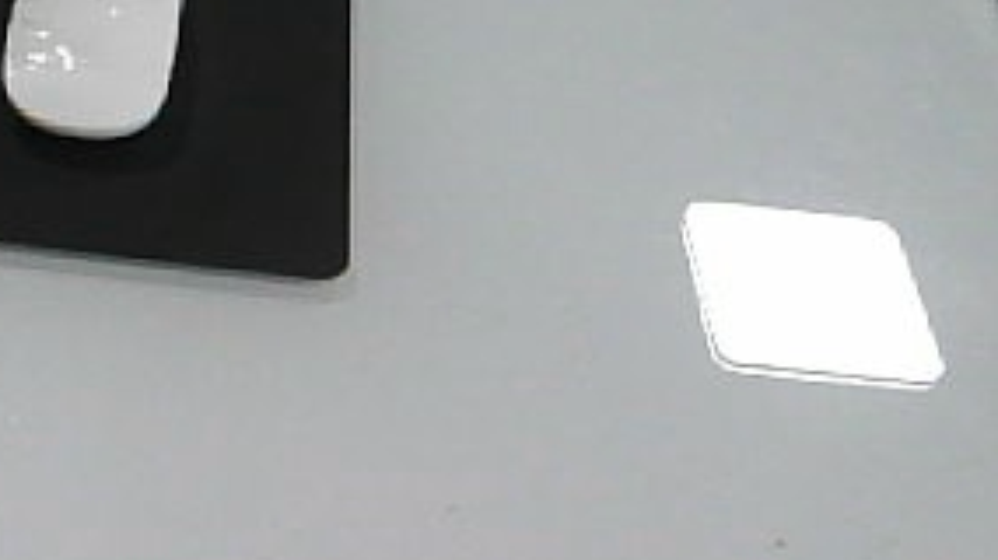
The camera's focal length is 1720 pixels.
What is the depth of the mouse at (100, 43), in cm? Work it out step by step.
Actual span ~ 5.8 cm
Edge pixels: (7, 28), (173, 55)
Span in pixels = sqrt((173 - 7)**2 + (55 - 28)**2) = 168 px
Distance = focal length * actual span / span in pixels = 1720 * 5.8 / 168 = 59.4 cm
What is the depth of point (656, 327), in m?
0.56
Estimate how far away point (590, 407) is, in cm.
53.3
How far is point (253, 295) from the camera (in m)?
0.55
